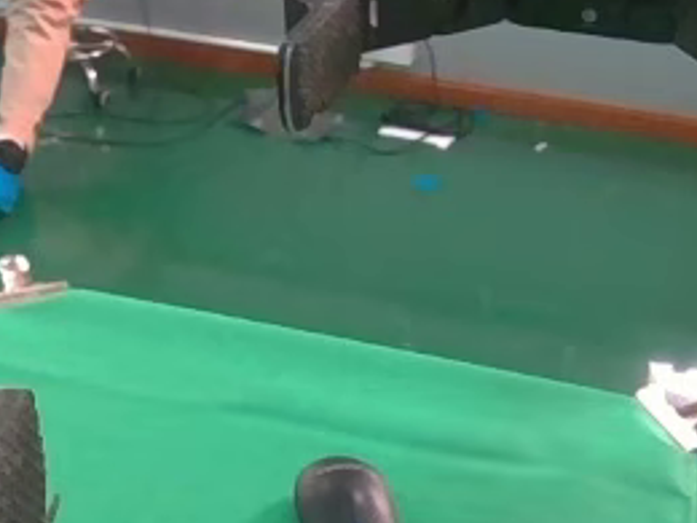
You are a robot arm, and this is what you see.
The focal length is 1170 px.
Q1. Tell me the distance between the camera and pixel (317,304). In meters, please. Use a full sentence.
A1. In this image, the depth of pixel (317,304) is roughly 2.45 m.

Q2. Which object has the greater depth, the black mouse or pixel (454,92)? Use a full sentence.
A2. Of the black mouse and pixel (454,92), the camera is farther from pixel (454,92).

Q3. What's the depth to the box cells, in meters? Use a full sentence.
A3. I can't tell, because I don't see any box cells.

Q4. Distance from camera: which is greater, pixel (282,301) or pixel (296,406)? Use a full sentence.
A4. In terms of distance to the camera, between pixel (282,301) and pixel (296,406) the larger belongs to pixel (282,301).

